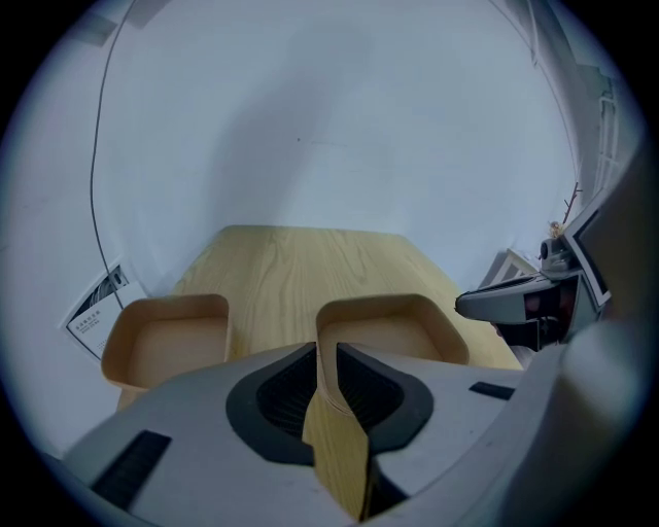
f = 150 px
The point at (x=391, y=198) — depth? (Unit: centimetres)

I'd estimate 46 cm.

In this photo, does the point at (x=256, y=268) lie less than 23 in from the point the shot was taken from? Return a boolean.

True

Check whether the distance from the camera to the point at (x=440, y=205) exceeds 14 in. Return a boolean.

True

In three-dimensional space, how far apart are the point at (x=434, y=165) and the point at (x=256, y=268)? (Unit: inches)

Just about 24 in.

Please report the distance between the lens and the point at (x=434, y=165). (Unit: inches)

I'd say 16 in.

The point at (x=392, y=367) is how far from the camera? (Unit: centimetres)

Around 7 cm.

